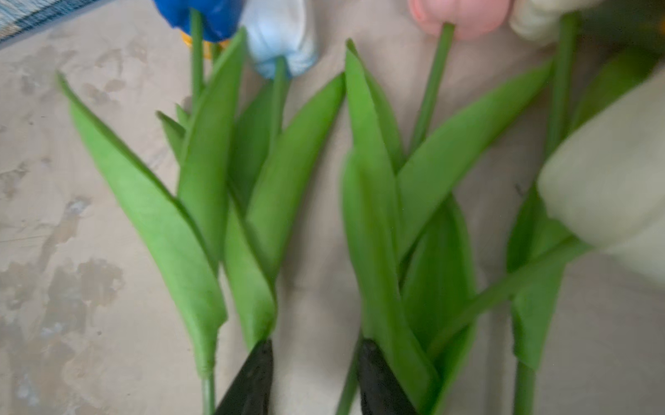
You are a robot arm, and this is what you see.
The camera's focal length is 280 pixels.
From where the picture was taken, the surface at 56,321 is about 158 mm away.
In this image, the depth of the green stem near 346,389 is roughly 112 mm.
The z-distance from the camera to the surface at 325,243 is 123 mm.
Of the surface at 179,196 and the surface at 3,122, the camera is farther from the surface at 3,122.
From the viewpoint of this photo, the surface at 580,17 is 94 mm away.
